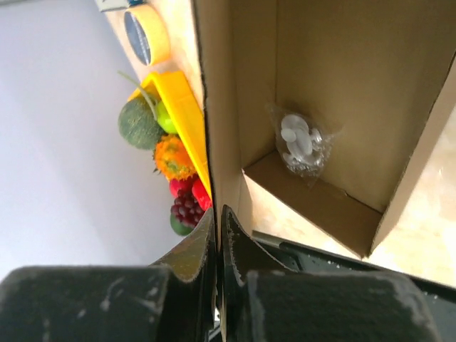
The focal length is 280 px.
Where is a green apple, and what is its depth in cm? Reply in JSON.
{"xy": [164, 119], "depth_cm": 52.8}
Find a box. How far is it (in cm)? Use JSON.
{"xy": [369, 63], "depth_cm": 23.3}
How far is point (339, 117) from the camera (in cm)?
28.0
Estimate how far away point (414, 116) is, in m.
0.224
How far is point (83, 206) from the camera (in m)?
0.700
